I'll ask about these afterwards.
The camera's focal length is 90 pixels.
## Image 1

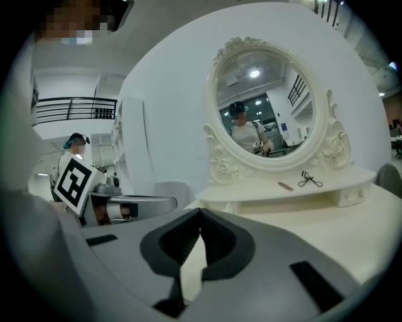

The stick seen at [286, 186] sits 25 centimetres from the camera.
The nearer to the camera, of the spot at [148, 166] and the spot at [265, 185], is the spot at [265, 185].
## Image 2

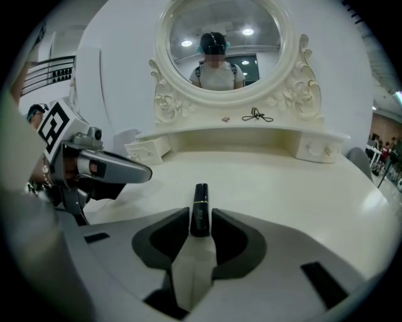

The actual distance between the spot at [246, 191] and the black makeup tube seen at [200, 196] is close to 8 centimetres.
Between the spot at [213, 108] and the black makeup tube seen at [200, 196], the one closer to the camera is the black makeup tube seen at [200, 196].
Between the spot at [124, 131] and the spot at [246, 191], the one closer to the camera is the spot at [246, 191].
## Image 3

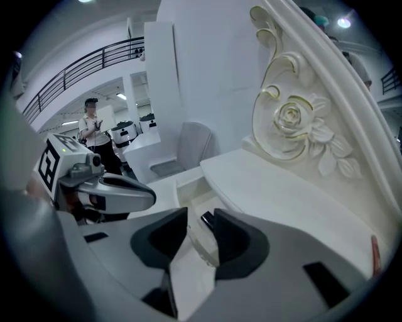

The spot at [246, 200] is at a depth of 11 centimetres.
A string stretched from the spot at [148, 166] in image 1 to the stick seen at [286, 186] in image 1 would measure 108 centimetres.
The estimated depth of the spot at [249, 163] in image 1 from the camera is 37 centimetres.
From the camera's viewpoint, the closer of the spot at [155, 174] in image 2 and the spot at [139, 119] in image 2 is the spot at [155, 174] in image 2.
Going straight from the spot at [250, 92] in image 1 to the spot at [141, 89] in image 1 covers 141 centimetres.
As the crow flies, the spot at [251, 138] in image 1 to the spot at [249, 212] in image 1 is 32 centimetres.
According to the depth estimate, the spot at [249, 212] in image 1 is 33 centimetres from the camera.
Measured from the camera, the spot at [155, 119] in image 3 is 70 centimetres away.
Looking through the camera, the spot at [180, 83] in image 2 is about 29 centimetres away.
